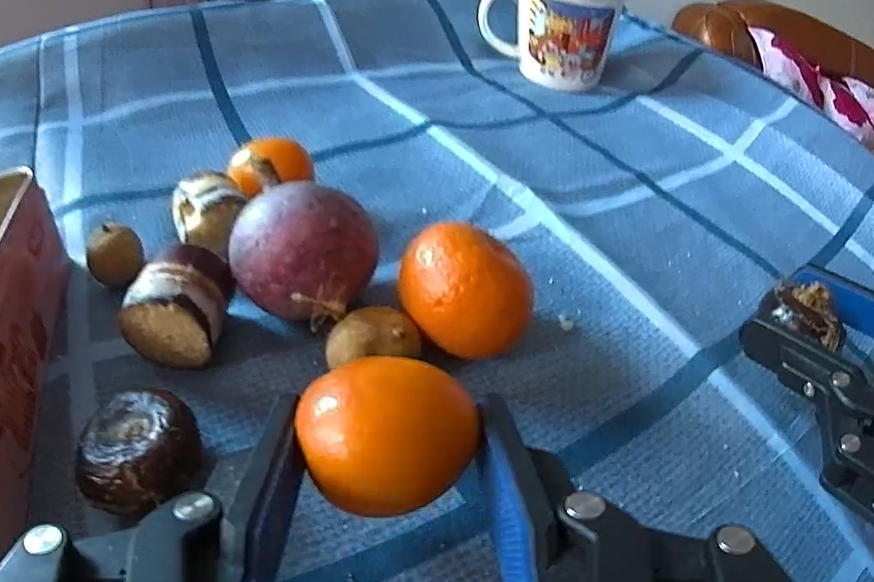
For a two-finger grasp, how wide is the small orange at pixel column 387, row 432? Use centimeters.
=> 3.5cm
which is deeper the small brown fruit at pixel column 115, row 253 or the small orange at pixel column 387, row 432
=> the small brown fruit
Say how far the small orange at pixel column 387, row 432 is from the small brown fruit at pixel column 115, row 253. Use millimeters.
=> 148mm
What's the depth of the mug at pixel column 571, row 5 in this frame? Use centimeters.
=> 33.5cm
